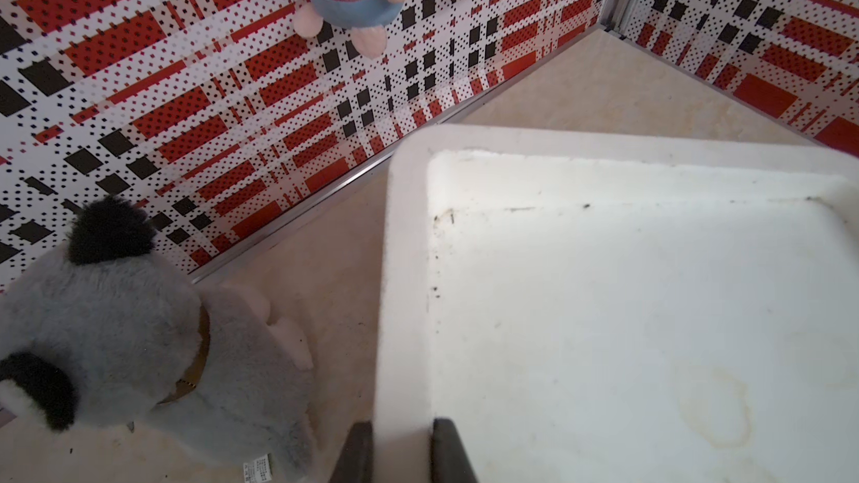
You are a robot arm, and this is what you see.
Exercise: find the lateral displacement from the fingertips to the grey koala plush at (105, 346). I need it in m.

Left: 0.169 m.

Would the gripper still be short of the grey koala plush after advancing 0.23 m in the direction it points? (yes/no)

No.

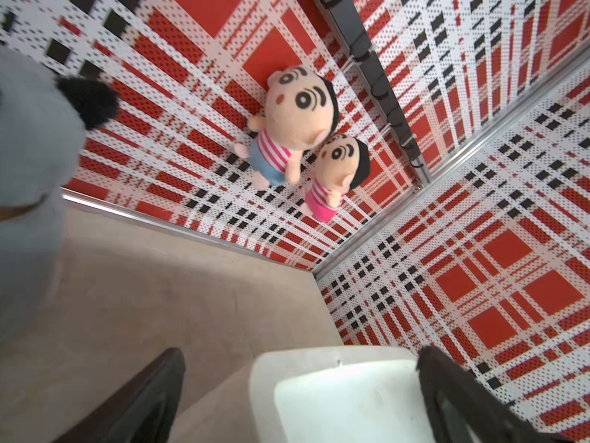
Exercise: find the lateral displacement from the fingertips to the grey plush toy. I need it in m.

Left: 0.186 m.

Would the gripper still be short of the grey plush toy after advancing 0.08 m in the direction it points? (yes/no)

Yes.

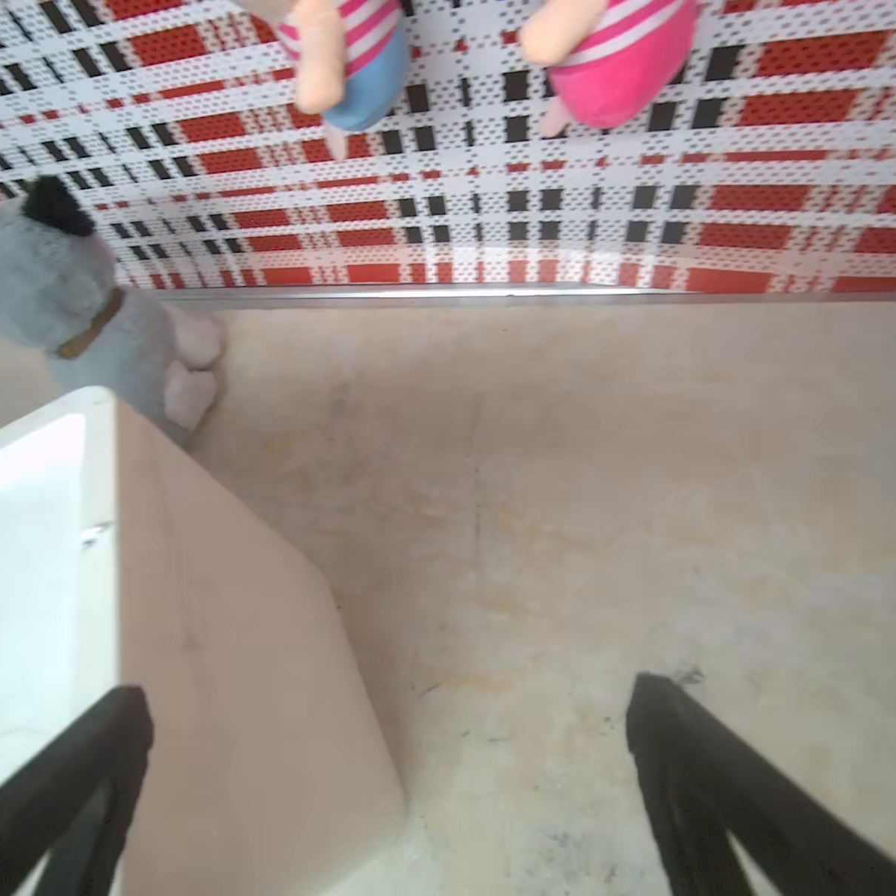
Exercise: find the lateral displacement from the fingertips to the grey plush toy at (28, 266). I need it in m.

Left: 0.283 m.

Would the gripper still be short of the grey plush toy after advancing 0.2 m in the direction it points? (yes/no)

Yes.

